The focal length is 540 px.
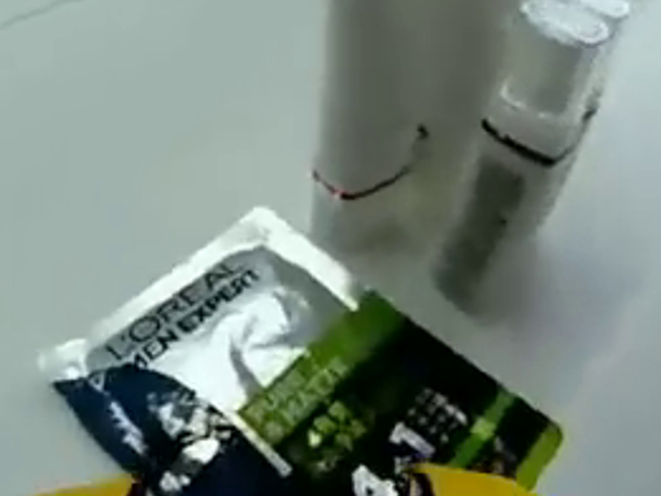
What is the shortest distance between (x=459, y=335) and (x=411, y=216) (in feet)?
0.20

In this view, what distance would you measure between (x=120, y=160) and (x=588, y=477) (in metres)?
0.26

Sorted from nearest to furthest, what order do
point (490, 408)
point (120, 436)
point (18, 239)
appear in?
1. point (120, 436)
2. point (490, 408)
3. point (18, 239)

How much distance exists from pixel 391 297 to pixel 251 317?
0.189ft

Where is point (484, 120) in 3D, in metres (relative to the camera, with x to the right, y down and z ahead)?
(0.050, -0.040, 0.163)

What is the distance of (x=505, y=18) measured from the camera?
0.18 metres

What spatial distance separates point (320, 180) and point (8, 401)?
5.87 inches

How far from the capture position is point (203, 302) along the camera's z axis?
0.670 ft

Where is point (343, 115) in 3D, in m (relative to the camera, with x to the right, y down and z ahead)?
(0.005, -0.046, 0.183)

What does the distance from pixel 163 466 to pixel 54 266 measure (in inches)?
4.14

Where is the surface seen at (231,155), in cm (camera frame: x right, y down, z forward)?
(-5.0, -4.8, 27.0)

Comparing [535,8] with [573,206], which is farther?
[573,206]

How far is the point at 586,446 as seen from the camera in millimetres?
180

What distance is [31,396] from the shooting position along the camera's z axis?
170 millimetres

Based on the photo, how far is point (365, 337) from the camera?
20.1cm

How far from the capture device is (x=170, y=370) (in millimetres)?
182

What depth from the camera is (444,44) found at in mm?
191

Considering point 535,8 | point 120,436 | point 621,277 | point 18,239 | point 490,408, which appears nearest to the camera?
point 535,8

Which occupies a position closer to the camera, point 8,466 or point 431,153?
point 8,466

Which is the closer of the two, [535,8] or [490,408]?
[535,8]

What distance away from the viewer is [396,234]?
0.24m

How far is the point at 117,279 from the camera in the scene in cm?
21.1

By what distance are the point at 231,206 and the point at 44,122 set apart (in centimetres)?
13.7
